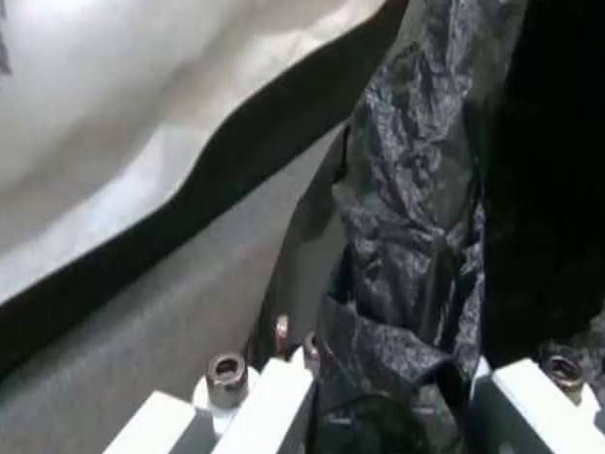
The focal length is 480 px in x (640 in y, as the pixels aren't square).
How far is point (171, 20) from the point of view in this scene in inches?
6.66

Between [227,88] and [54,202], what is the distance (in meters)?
0.099

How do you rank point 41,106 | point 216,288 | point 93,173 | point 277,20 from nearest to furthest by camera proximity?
point 41,106 < point 93,173 < point 277,20 < point 216,288

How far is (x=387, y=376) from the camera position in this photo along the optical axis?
3.53 inches

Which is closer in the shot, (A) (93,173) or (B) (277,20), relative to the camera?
(A) (93,173)

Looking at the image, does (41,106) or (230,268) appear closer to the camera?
(41,106)

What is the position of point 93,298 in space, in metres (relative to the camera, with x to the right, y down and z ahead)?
(-0.124, 0.032, 0.289)

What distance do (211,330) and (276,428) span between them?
0.917 ft

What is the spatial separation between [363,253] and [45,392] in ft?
0.801

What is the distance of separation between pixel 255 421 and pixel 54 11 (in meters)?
0.103

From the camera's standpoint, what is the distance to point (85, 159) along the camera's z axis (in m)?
0.170

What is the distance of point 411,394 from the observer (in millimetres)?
88

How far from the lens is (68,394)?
282 mm

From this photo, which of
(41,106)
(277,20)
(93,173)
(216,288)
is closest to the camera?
(41,106)

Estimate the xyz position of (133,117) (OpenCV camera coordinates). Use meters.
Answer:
(-0.062, -0.030, 0.177)

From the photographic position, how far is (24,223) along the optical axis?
0.539 feet

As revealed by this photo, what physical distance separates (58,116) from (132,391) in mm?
207

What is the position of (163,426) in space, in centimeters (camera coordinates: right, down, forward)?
(-2.4, 2.6, 8.5)

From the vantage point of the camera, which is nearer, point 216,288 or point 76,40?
point 76,40

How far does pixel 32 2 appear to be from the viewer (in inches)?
5.01

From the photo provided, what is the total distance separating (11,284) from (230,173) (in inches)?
6.77

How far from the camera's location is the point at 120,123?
174 millimetres

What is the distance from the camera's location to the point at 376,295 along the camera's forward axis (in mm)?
95
